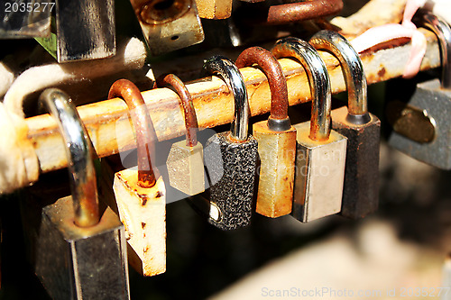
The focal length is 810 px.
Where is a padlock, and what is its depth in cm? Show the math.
Location: (142, 191)
Opposite edges: (129, 81), (149, 274)
Span in pixels = sqrt((149 - 129)^2 + (274 - 81)^2) = 194 px
True span: about 7.7 cm
Distance = focal length * true span / span in pixels = 810 * 7.7 / 194 = 32.1 cm
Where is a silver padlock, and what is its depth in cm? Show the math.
Location: (78, 223)
Opposite edges: (59, 90), (87, 297)
Span in pixels = sqrt((87 - 59)^2 + (297 - 90)^2) = 209 px
True span: about 7.8 cm
Distance = focal length * true span / span in pixels = 810 * 7.8 / 209 = 30.2 cm
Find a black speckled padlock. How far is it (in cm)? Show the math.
Location: (231, 157)
Opposite edges: (229, 59), (231, 229)
Span in pixels = sqrt((231 - 229)^2 + (229 - 59)^2) = 170 px
True span: about 7.1 cm
Distance = focal length * true span / span in pixels = 810 * 7.1 / 170 = 33.8 cm
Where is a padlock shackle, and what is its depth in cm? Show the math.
Location: (75, 155)
Opposite edges: (55, 88), (93, 225)
Span in pixels = sqrt((93 - 55)^2 + (225 - 88)^2) = 142 px
True span: about 5.2 cm
Distance = focal length * true span / span in pixels = 810 * 5.2 / 142 = 29.7 cm
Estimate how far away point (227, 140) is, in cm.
33.9
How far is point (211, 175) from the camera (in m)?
0.343
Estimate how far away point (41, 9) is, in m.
0.299
